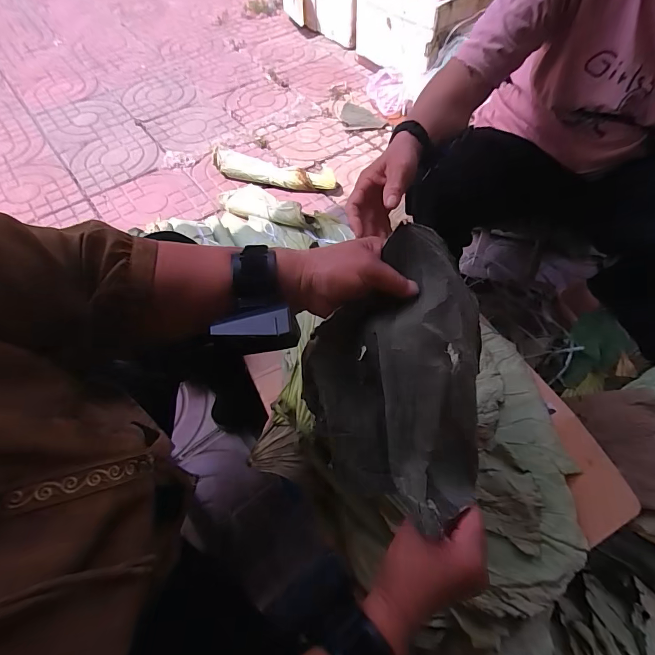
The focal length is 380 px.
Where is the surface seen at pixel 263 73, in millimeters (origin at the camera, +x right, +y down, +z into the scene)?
(-269, -1065, 1607)

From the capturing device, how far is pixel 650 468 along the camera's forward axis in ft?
2.202

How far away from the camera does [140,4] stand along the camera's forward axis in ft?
6.590

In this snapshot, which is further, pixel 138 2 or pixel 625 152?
pixel 138 2

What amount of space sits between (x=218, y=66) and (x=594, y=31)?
1525 mm

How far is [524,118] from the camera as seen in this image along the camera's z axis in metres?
0.765

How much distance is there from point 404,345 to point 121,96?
1743 millimetres

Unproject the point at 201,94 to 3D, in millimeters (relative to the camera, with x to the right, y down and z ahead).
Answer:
(-503, -932, 1531)

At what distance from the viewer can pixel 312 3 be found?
169.9 cm

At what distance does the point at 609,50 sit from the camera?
58.7cm

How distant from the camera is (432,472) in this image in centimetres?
32.4

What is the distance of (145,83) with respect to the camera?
5.137 ft

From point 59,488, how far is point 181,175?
49.37 inches

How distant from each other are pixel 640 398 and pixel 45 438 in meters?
0.911

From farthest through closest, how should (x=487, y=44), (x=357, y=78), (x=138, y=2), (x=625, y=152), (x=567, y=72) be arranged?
(x=138, y=2) > (x=357, y=78) > (x=625, y=152) > (x=567, y=72) > (x=487, y=44)

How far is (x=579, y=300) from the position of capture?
2.929 feet

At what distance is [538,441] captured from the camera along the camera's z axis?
1.669 ft

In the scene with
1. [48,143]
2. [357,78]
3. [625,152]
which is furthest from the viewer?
[357,78]

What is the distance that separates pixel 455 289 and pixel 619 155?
0.633 meters

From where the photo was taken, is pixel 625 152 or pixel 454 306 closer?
pixel 454 306

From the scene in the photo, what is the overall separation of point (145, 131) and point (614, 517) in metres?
1.668

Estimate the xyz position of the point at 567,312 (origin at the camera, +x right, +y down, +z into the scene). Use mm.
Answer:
(576, -35, 918)

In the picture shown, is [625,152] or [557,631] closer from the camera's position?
[557,631]
